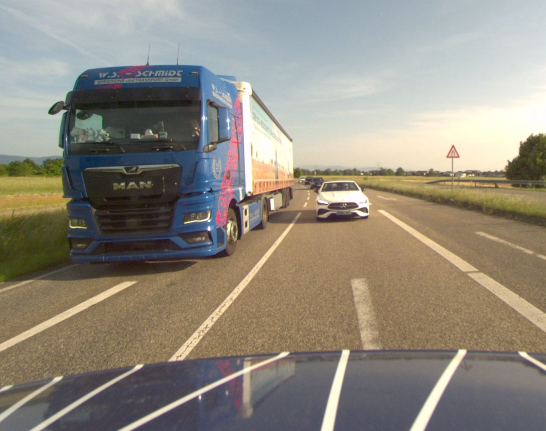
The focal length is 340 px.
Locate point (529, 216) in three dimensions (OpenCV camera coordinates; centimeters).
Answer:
(779, 11, 919)

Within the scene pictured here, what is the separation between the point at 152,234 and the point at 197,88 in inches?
101

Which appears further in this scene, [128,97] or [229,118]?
[229,118]

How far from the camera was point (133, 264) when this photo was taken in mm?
5974

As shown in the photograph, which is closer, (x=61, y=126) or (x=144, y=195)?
(x=144, y=195)

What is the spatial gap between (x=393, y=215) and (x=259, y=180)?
6.35 m

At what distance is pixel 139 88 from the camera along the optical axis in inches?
244

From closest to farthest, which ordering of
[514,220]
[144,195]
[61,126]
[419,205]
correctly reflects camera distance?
[144,195] → [61,126] → [514,220] → [419,205]

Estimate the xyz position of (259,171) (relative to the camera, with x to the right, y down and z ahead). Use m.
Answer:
(-0.33, -1.28, 10.08)

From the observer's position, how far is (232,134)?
7920 mm

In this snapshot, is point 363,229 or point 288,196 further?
point 288,196

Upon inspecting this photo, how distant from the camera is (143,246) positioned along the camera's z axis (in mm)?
6215

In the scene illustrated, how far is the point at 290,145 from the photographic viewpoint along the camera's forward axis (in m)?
20.7

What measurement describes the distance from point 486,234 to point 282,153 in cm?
1009

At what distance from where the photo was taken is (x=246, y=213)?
28.6ft

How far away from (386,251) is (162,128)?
5.66 meters

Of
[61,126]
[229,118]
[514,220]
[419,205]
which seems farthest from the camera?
[419,205]

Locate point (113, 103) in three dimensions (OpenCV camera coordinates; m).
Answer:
(-2.57, -1.89, 6.26)

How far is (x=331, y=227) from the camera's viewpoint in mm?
11164

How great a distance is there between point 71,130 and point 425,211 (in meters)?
12.6

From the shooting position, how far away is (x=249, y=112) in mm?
8862

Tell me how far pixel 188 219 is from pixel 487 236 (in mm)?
7161

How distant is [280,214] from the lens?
15.9 meters
